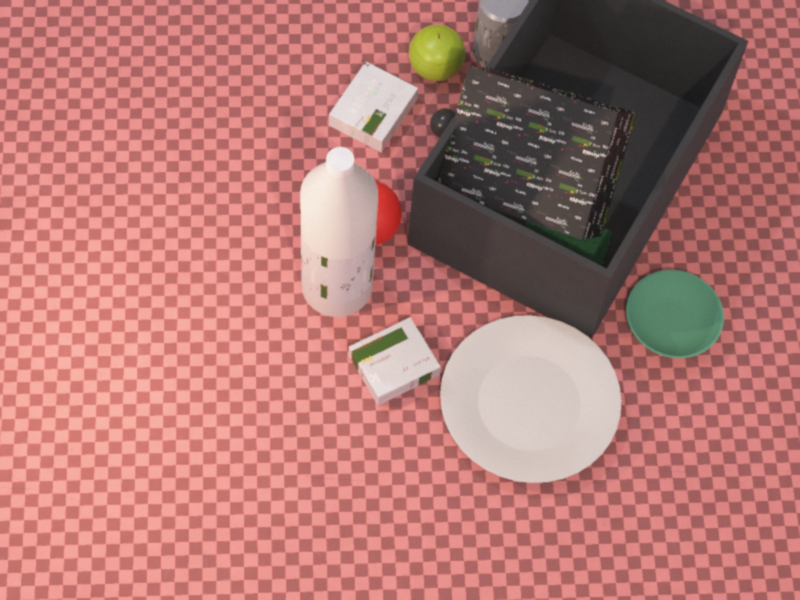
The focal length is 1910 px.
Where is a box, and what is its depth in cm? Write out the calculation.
Location: (373, 106)
Opposite edges: (352, 137), (393, 76)
Apparent size = √((393 − 352)² + (137 − 76)²) = 73 px
Physical size ≈ 9.8 cm
Depth = focal length × physical size / apparent size = 1910 × 9.8 / 73 = 256.4 cm
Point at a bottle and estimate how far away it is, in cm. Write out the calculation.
Location: (338, 235)
Opposite edges: (301, 232), (375, 232)
Apparent size = 375 − 301 = 74 px
Physical size ≈ 8.5 cm
Depth = focal length × physical size / apparent size = 1910 × 8.5 / 74 = 219.4 cm
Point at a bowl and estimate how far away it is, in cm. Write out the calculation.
Location: (675, 314)
Opposite edges: (627, 314), (723, 314)
Apparent size = 723 − 627 = 96 px
Physical size ≈ 11.8 cm
Depth = focal length × physical size / apparent size = 1910 × 11.8 / 96 = 234.8 cm
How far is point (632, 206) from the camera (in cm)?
243.3
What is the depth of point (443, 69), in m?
2.460
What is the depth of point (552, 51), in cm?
253.1
